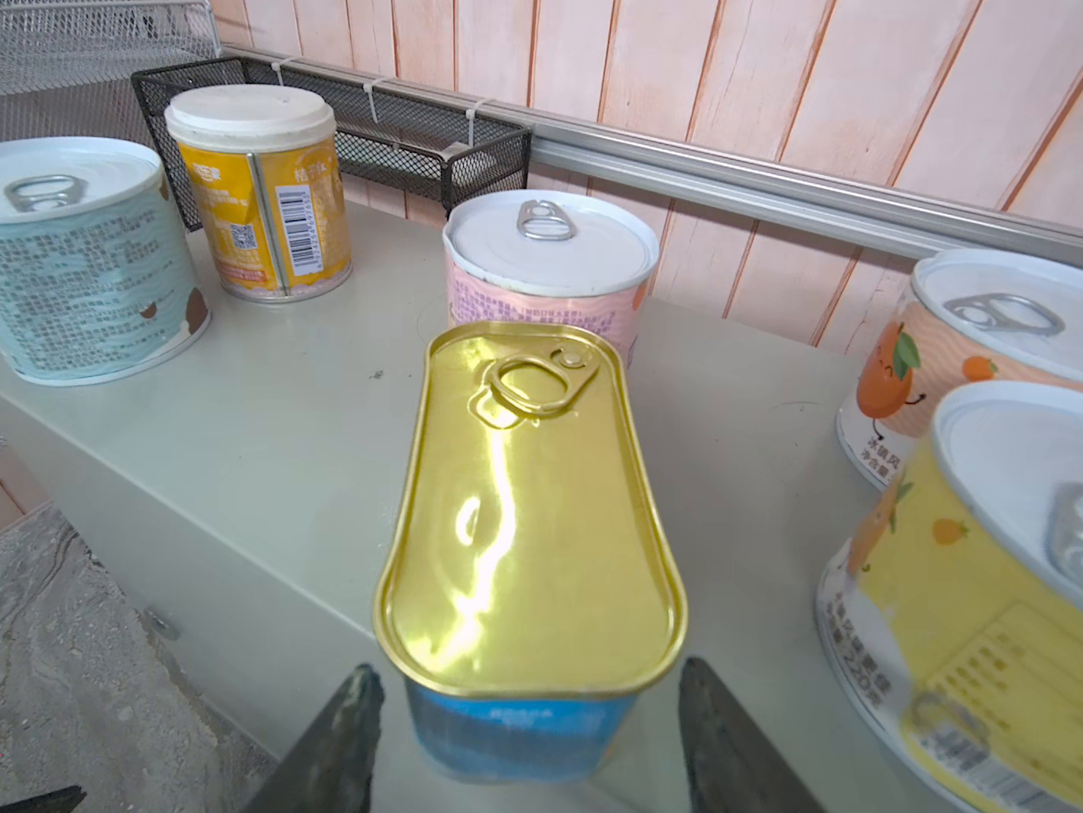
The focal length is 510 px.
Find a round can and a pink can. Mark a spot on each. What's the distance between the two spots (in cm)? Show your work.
Round can: pixel (49, 225), depth ~ 16.5 cm
Pink can: pixel (553, 257), depth ~ 16.4 cm
Offset across the image ~ 16.2 cm
Depth offset = 16.5 - 16.4 = 0.1 cm
Distance = sqrt(offset across the image**2 + depth offset**2) = sqrt(16.2**2 + 0.1**2) = 16.2 cm
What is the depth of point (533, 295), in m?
0.152
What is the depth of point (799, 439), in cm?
20.2
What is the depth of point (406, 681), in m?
0.073
